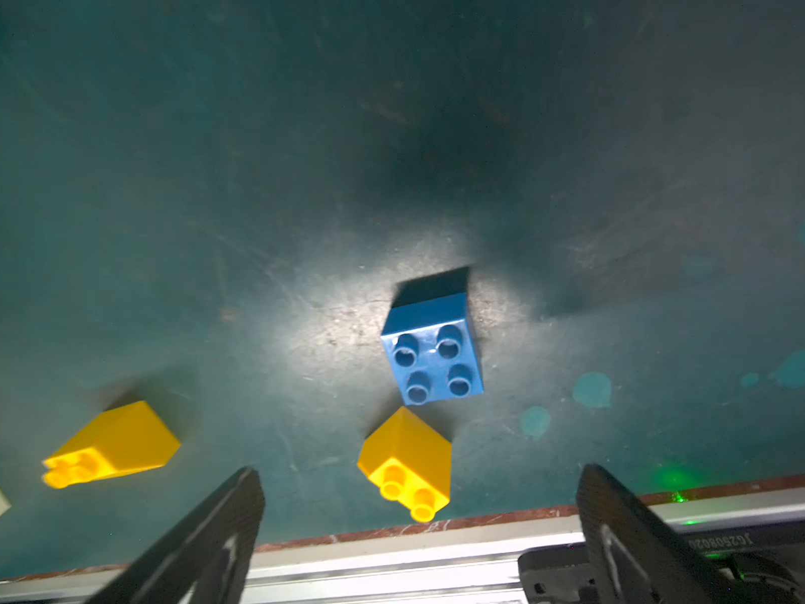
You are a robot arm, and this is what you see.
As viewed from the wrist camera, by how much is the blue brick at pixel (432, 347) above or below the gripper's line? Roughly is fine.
up 0.02 m
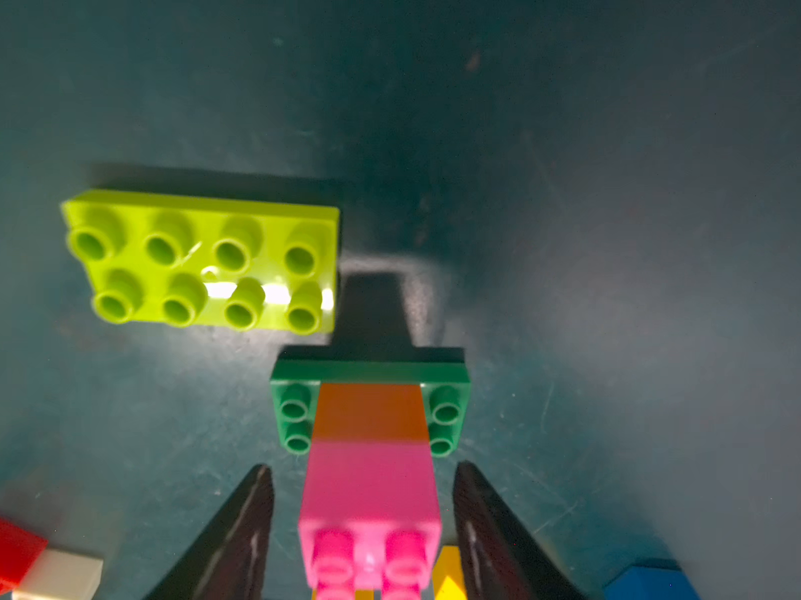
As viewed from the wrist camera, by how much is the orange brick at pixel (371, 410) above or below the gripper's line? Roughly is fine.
up 0.02 m
